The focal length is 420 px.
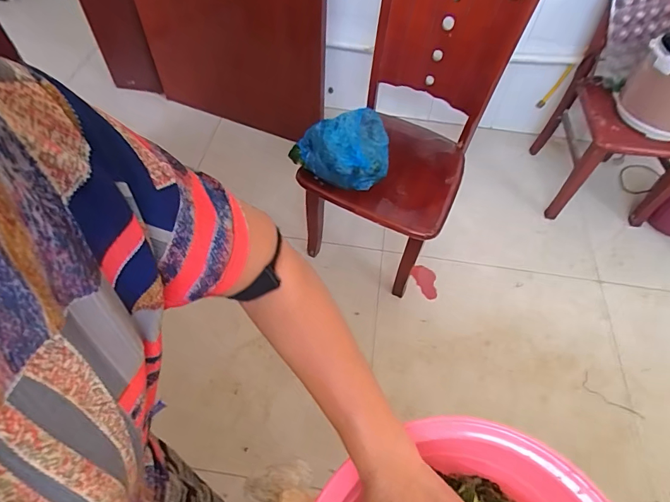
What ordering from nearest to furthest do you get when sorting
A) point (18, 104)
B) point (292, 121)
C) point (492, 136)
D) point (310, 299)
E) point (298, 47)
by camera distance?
point (18, 104) → point (310, 299) → point (298, 47) → point (292, 121) → point (492, 136)

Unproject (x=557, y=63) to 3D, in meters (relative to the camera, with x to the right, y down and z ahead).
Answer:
(0.942, -0.794, 1.774)

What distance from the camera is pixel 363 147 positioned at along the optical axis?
1121mm

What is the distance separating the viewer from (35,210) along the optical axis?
175 mm

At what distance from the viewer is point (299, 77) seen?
1581mm

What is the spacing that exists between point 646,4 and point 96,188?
71.65 inches

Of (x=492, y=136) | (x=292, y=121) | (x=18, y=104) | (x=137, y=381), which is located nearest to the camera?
(x=18, y=104)

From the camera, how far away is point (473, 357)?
1.404 metres

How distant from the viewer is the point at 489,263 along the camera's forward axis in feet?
5.403

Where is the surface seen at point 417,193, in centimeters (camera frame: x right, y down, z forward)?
(25.2, -17.5, 128.9)

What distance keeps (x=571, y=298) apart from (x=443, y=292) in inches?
18.89

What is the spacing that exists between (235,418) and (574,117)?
195.9 centimetres

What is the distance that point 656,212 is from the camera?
171.0 cm

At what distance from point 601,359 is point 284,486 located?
4.414ft

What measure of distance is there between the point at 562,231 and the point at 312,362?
1.686m

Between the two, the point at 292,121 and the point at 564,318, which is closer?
the point at 564,318

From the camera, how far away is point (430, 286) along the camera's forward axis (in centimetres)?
156.5

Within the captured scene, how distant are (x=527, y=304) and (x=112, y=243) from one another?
5.174ft

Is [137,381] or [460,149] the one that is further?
[460,149]

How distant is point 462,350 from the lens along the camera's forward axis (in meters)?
1.418

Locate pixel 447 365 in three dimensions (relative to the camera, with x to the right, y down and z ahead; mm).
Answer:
(372, 379, 1387)

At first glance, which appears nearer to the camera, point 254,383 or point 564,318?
point 254,383

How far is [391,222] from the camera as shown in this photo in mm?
1160
